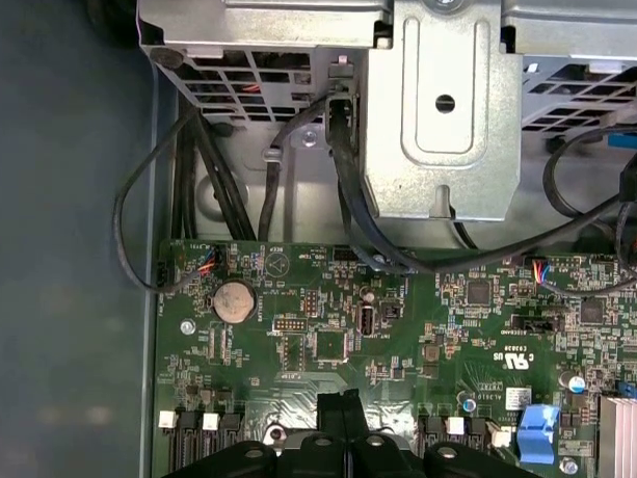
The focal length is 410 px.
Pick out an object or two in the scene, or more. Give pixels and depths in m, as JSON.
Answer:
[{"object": "metal drive cage", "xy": [444, 102], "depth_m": 0.127}]

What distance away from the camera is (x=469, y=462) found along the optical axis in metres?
0.094

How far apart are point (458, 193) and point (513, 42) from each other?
0.171 ft

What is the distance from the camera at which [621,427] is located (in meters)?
0.199

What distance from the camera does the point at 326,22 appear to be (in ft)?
0.424

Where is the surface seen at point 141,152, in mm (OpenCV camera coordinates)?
(-82, -40, 190)

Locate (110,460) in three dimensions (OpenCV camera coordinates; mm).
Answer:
(-87, 93, 171)

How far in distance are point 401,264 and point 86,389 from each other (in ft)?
0.430

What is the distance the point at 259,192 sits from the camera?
0.225m

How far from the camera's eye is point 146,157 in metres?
0.193

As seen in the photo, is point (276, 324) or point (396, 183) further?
point (276, 324)

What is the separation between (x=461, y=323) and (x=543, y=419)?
0.198 ft

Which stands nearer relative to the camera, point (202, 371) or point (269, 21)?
point (269, 21)

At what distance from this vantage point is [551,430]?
0.667 feet

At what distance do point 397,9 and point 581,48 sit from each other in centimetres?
6.0

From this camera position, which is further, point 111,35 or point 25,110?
point 111,35

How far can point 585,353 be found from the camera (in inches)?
8.18

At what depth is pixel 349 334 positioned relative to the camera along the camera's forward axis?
20.8 centimetres
